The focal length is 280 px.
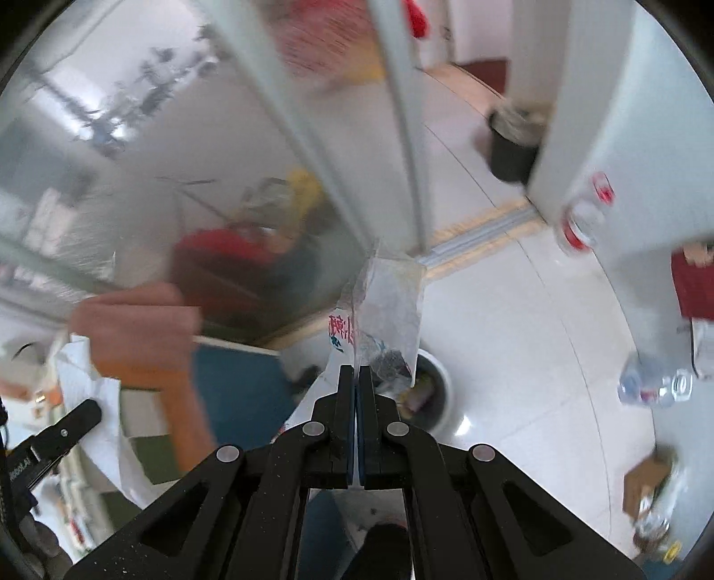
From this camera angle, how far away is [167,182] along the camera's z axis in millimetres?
308

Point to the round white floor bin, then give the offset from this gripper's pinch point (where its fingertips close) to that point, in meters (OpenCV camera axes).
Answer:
[440,393], offset (0.212, 0.178, 0.501)

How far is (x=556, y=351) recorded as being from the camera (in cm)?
73.5

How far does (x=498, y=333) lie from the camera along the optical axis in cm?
81.0

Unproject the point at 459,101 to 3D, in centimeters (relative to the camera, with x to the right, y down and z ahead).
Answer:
(56.7, -108.1, 109.2)

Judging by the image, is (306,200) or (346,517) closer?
(306,200)

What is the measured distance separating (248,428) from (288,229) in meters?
0.462

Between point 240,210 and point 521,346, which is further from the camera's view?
point 521,346

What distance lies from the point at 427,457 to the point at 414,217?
0.721 meters

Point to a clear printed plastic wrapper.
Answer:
(384,308)

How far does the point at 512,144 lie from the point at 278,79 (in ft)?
2.861

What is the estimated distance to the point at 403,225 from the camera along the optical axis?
0.730 metres

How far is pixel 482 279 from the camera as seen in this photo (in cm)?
86.6

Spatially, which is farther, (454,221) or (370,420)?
(454,221)

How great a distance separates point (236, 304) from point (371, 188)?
470mm

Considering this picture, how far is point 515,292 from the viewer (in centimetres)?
82.2

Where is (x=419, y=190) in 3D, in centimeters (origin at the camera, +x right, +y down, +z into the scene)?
(15.4, -26.4, 58.6)

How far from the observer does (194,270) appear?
52.1 centimetres

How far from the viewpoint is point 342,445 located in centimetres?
7.7
